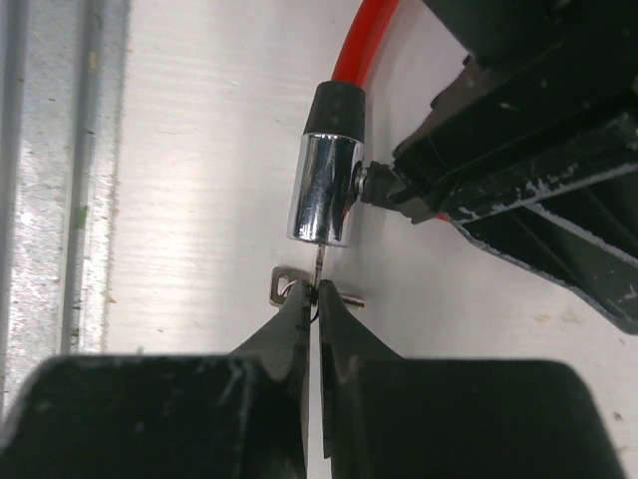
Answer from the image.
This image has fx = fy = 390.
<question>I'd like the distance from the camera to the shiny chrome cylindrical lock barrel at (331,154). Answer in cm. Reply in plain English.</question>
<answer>The estimated depth of the shiny chrome cylindrical lock barrel at (331,154) from the camera is 13.0 cm.</answer>
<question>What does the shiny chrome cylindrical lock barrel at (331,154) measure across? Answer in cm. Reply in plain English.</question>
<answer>The estimated width of the shiny chrome cylindrical lock barrel at (331,154) is 2.2 cm.</answer>
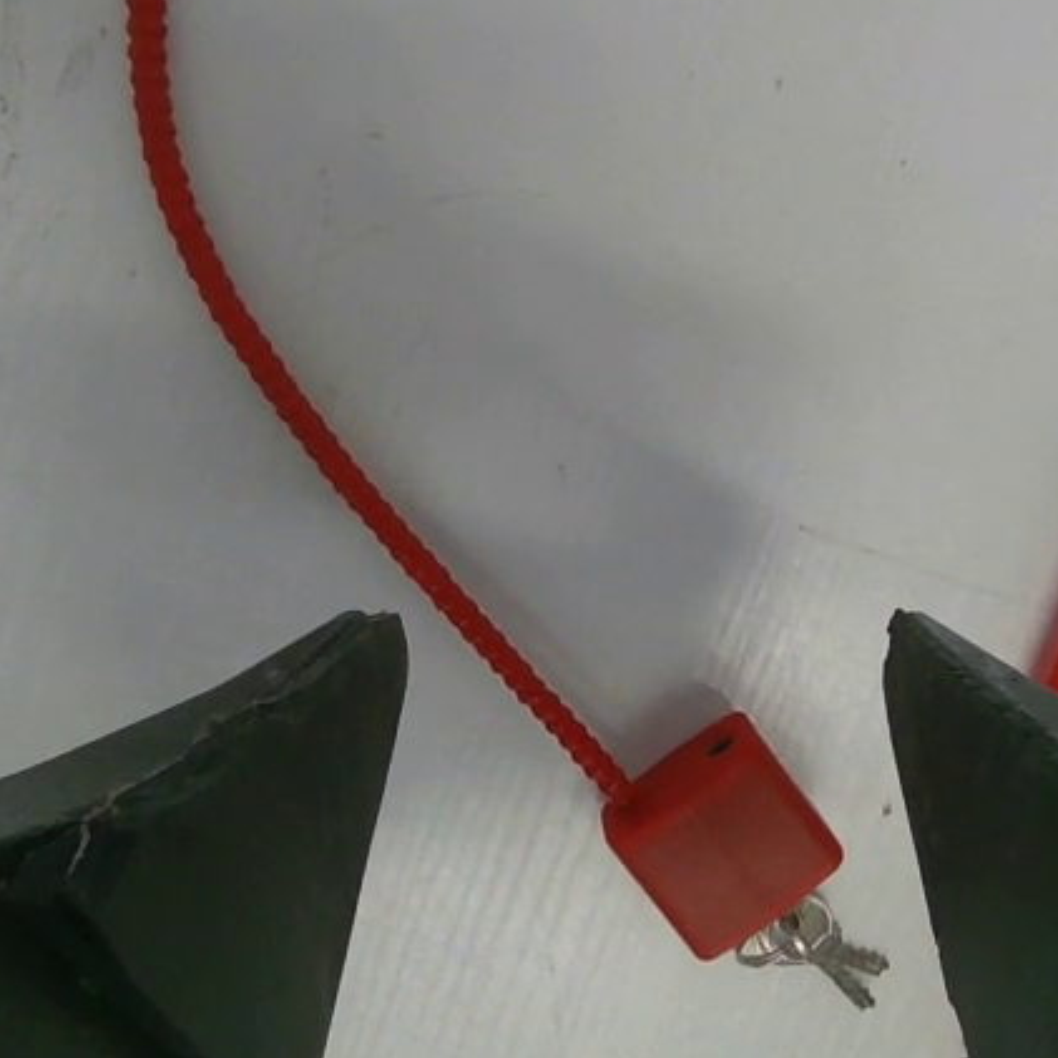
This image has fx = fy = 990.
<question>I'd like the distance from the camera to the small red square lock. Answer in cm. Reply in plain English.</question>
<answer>The estimated depth of the small red square lock from the camera is 17.2 cm.</answer>
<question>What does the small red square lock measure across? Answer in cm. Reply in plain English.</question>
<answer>The estimated width of the small red square lock is 3.2 cm.</answer>
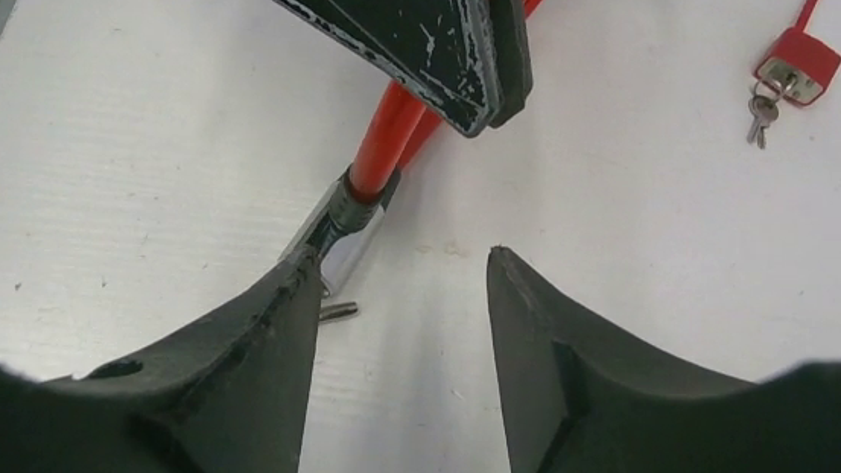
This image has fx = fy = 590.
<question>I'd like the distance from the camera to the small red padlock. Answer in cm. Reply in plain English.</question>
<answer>The estimated depth of the small red padlock from the camera is 30.5 cm.</answer>
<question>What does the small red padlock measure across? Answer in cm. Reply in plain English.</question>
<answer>The estimated width of the small red padlock is 3.3 cm.</answer>
